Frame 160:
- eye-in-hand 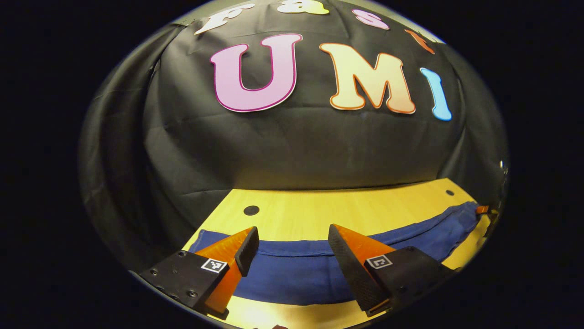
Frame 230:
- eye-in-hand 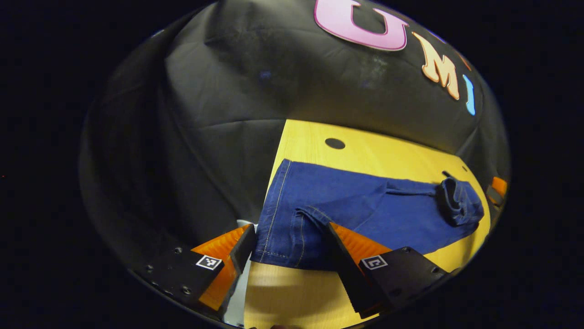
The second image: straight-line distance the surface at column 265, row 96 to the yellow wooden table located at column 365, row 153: 31.8 cm
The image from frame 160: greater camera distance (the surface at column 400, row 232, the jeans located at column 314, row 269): the surface at column 400, row 232
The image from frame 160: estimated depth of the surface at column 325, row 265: 15.5 cm
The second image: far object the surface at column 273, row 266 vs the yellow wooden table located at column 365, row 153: the yellow wooden table located at column 365, row 153
